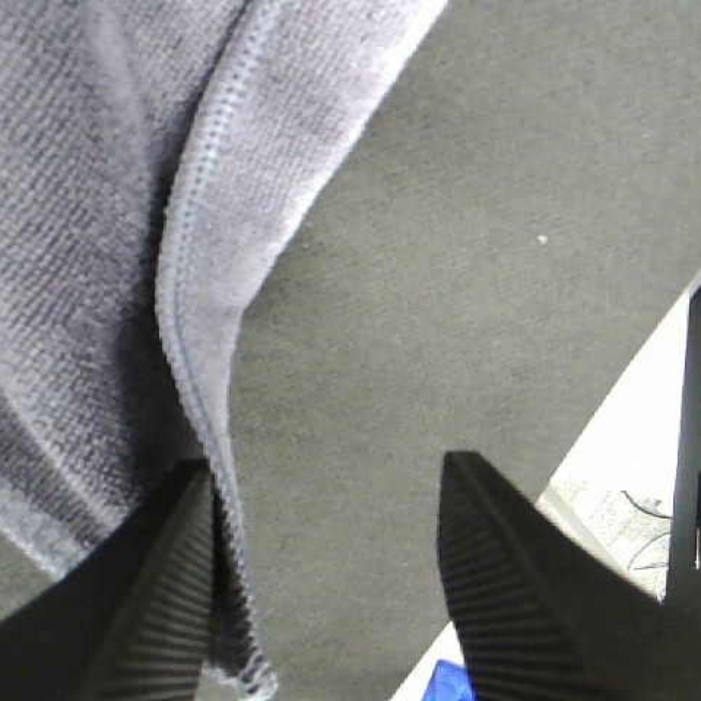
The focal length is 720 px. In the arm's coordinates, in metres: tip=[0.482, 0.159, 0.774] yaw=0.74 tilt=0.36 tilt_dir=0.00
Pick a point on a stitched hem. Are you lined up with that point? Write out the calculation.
Stitched hem: at (173, 292)
Where the gripper would land: (265, 351)
Offset right in the image ≈ -0.019 m
Offset up in the image ≈ 0.025 m
Image right, in the arm's axes = (cos(yaw), sin(yaw)) = (cos(0.74), sin(0.74)) = (0.738, 0.674)
Image up, in the arm's axes = (-sin(yaw), cos(yaw)) = (-0.674, 0.738)
Move = offset right × image right + offset up × image up = -0.019 × (0.738, 0.674) + 0.025 × (-0.674, 0.738) = (-0.031, 0.006) m
New position = tip + move = (0.482, 0.159) + (-0.031, 0.006) = (0.451, 0.165) m
Length of the move = √((-0.031)² + 0.006²) = 0.032 m
Lined up (within 0.02 m)? 0.032 ≥ 0.02, so no
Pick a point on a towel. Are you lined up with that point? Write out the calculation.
Towel: at (6, 219)
Where the gripper would land: (265, 351)
Offset right in the image ≈ -0.043 m
Offset up in the image ≈ 0.042 m
Image right, in the arm's axes = (cos(yaw), sin(yaw)) = (cos(0.74), sin(0.74)) = (0.738, 0.674)
Image up, in the arm's axes = (-sin(yaw), cos(yaw)) = (-0.674, 0.738)
Move = offset right × image right + offset up × image up = -0.043 × (0.738, 0.674) + 0.042 × (-0.674, 0.738) = (-0.060, 0.002) m
New position = tip + move = (0.482, 0.159) + (-0.060, 0.002) = (0.422, 0.161) m
Length of the move = √((-0.060)² + 0.002²) = 0.060 m
Lined up (within 0.02 m)? 0.060 ≥ 0.02, so no
